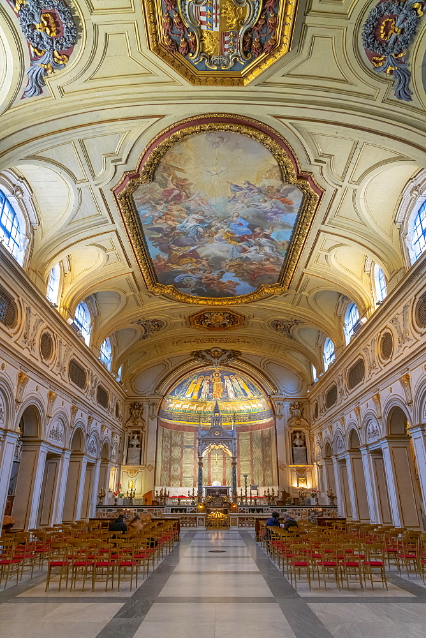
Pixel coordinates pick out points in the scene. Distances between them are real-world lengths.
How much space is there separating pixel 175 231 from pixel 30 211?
5.23 metres

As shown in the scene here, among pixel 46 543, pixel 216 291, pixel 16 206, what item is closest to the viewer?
pixel 46 543

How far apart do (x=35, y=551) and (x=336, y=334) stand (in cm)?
1716

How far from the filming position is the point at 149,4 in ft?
29.9

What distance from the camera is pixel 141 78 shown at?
1074cm

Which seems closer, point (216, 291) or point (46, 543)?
point (46, 543)

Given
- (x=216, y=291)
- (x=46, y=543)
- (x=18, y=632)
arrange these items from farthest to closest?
1. (x=216, y=291)
2. (x=46, y=543)
3. (x=18, y=632)

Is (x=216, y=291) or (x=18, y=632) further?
(x=216, y=291)

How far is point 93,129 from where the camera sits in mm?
12000

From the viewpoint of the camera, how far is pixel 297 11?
9.23 meters

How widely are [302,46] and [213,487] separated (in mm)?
27746

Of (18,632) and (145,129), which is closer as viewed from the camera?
(18,632)

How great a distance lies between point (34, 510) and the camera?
15.8 m

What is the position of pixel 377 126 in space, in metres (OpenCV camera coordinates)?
(4.26, -4.99, 11.45)

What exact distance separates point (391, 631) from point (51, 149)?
1313cm

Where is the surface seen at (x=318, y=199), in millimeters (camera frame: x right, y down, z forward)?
(3582, -4059, 14969)

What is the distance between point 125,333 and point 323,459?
14.6 meters

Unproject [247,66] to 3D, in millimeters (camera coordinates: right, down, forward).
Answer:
(811, -6011, 10484)

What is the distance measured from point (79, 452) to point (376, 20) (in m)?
20.5

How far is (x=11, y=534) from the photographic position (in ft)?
36.2

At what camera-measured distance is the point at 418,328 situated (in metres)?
13.9

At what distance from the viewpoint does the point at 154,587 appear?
850 cm

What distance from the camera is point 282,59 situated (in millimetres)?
10195
